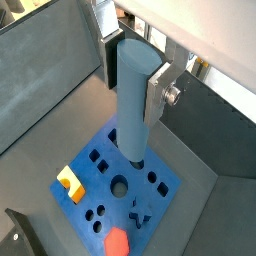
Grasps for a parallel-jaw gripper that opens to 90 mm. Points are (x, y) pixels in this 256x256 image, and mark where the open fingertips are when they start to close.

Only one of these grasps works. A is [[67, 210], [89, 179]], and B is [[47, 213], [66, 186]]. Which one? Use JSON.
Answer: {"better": "A", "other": "finger_hits_object"}

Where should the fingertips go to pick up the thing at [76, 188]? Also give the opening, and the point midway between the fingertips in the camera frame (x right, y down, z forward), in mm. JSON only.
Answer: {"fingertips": [[67, 192], [81, 175]], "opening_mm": 41, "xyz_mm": [-116, 96, 356]}

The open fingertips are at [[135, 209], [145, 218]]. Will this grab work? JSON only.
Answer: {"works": false, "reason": "too_narrow"}

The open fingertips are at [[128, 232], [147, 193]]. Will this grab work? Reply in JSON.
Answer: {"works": true}

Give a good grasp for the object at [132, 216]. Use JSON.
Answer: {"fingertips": [[128, 203], [152, 225]]}

